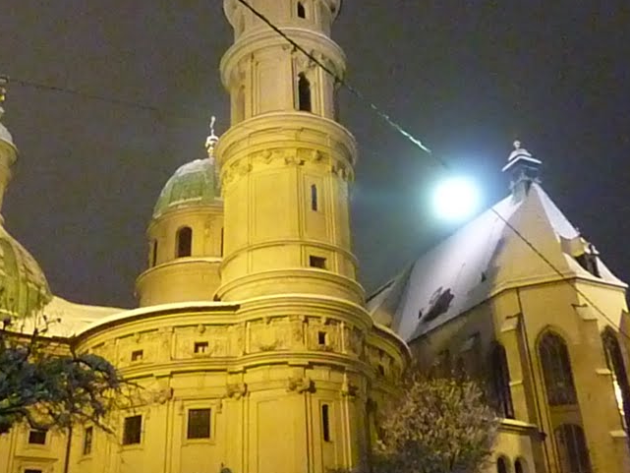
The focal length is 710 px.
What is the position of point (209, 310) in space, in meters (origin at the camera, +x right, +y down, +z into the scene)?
(-4.09, 2.86, 27.37)

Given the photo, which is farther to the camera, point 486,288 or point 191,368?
point 486,288

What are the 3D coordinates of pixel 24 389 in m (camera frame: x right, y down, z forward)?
(-6.57, 3.47, 15.64)

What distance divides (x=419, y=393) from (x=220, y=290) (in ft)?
29.2

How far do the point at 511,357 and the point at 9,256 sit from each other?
90.8ft

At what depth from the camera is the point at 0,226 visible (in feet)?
138

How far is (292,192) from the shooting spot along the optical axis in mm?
29399

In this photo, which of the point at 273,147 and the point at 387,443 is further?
the point at 273,147

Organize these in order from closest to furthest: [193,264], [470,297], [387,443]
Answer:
[387,443] < [193,264] < [470,297]

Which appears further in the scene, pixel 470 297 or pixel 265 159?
pixel 470 297

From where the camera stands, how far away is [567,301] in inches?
1610

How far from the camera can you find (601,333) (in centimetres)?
4008

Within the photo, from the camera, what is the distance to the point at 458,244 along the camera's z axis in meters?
55.5

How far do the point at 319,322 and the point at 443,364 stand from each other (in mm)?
21715

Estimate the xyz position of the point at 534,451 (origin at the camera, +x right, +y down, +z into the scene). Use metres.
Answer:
(11.23, 11.07, 37.66)

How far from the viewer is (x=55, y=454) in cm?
2975

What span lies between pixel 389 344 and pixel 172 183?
19.3m

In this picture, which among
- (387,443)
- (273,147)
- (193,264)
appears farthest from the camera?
(193,264)

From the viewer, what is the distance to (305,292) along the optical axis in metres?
27.3

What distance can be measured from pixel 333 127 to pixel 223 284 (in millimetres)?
8374

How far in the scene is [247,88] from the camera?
106ft

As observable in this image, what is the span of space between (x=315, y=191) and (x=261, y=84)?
19.3 feet

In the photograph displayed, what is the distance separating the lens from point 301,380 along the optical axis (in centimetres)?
2552
